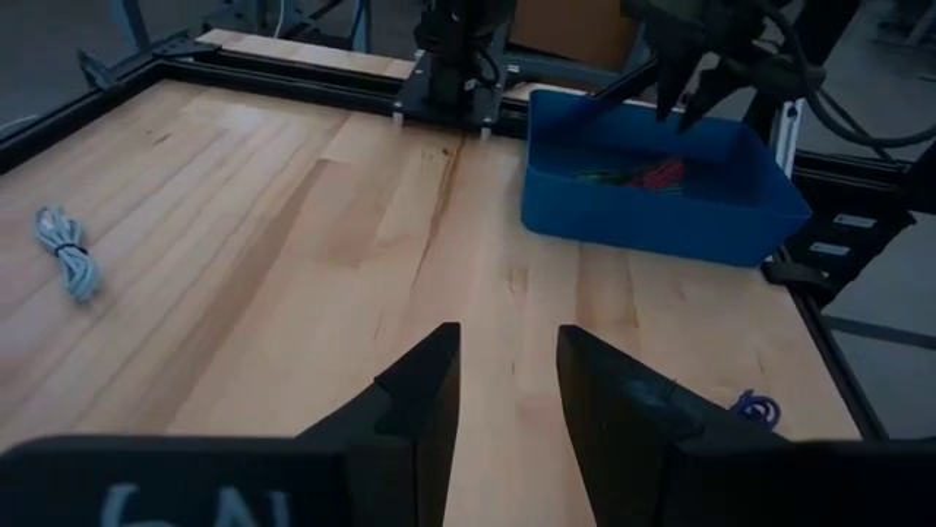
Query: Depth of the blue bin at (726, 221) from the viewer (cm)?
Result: Estimated at 41.4 centimeters.
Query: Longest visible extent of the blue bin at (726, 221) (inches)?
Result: Estimated 10.7 inches.
